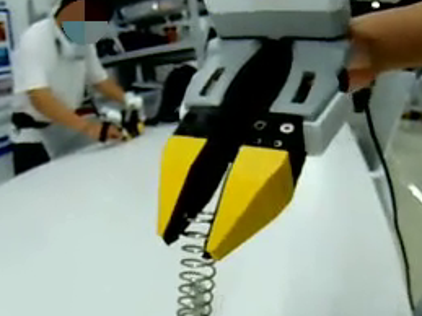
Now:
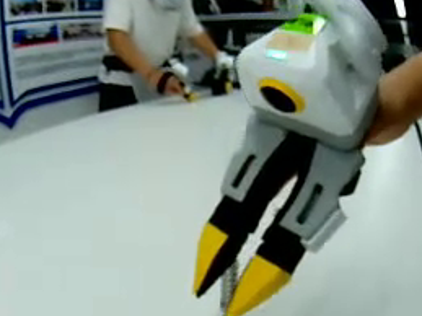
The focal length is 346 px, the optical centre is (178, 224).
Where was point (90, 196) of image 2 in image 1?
[5, 282]
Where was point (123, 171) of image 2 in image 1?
[36, 247]
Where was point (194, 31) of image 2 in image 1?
[99, 78]
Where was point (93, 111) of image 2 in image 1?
[10, 174]
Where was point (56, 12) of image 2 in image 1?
out of view
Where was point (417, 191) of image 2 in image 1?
[352, 200]
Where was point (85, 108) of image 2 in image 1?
[2, 171]
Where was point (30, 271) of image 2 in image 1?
out of view
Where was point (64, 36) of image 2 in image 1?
out of view
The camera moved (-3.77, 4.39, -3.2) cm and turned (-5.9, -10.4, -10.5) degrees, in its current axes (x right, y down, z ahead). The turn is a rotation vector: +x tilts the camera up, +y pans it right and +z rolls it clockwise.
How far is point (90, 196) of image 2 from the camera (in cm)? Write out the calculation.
In image 1: (5, 282)
Lens distortion: too large to triangulate
Depth ~ 56.4 cm
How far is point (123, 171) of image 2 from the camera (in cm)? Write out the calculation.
In image 1: (36, 247)
Lens distortion: too large to triangulate
Depth ~ 66.1 cm
